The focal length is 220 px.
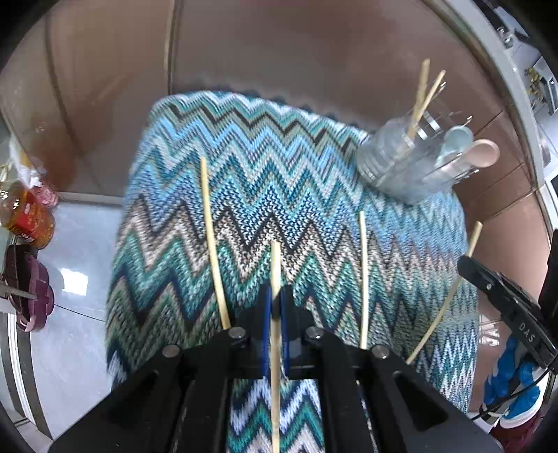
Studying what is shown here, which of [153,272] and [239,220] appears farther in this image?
[239,220]

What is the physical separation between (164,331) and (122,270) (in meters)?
0.058

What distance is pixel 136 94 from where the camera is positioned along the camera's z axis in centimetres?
23.8

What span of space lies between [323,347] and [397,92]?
36.3 centimetres

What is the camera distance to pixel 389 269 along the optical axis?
231 millimetres

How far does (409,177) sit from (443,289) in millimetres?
189

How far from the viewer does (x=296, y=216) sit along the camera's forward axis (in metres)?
0.215

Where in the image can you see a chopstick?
(275,275)

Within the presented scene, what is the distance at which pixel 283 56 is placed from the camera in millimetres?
213

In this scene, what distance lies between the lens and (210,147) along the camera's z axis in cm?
21.1

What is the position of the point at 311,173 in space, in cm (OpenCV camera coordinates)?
(4.1, -7.2, 24.4)

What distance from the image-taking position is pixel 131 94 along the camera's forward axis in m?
0.234

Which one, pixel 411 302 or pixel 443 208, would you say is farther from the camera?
pixel 443 208

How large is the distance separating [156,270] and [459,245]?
47.9 cm

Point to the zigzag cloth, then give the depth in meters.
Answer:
[279,181], 0.224 meters

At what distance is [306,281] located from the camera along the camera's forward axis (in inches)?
7.59

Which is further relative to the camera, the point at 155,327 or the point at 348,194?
the point at 348,194

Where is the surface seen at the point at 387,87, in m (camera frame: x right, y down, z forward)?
(0.171, -0.227, 0.238)

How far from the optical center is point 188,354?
0.064 metres
